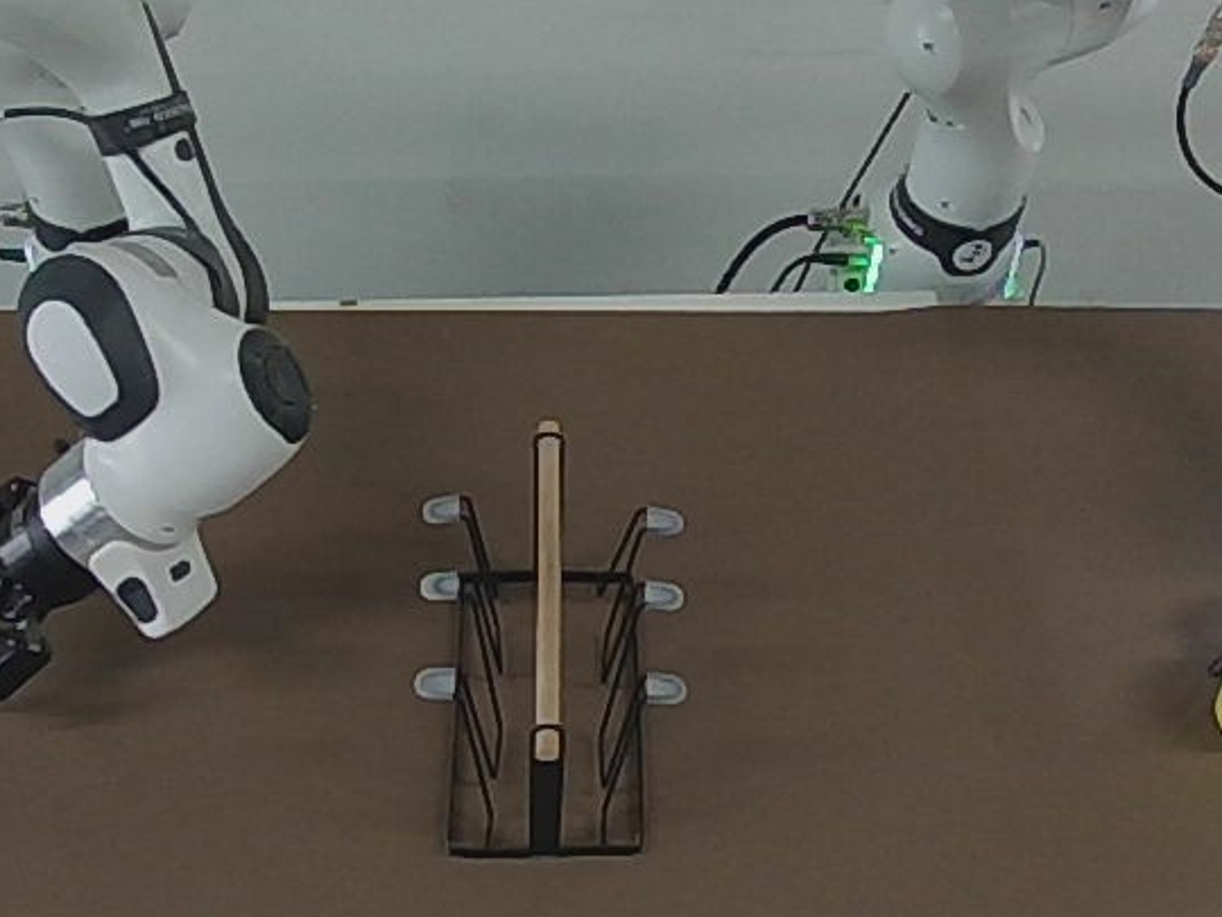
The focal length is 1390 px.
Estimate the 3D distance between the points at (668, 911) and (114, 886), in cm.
36.9
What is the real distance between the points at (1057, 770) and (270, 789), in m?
0.557
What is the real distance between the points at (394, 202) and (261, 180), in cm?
18.3
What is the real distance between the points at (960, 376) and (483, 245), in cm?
94.6
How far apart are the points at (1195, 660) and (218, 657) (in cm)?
72.8
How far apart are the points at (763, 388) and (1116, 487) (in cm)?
30.0
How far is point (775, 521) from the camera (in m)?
1.116
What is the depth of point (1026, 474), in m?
1.140
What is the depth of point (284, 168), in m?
1.861
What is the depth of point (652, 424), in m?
1.172
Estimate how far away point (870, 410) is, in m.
1.184
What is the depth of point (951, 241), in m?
1.299
